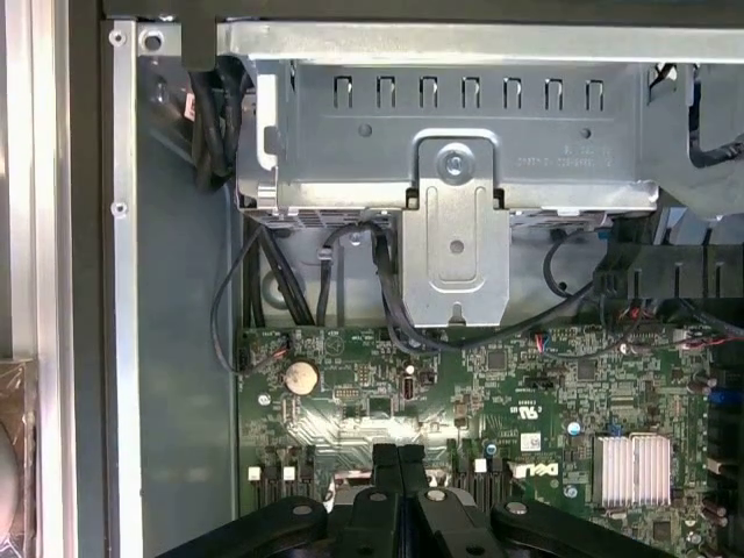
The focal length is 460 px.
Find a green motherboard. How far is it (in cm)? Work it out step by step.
Position in the image: (500, 406)
Edges: (240, 443), (705, 440)
Size in pixels = √((705 - 240)² + (443 - 440)²) = 465 px
Actual size ≈ 29.9 cm
Depth = focal length · actual size / size in pixels = 460 · 29.9 / 465 = 29.6 cm
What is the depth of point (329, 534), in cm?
10.4
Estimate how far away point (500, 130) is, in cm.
20.6
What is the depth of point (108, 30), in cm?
13.3
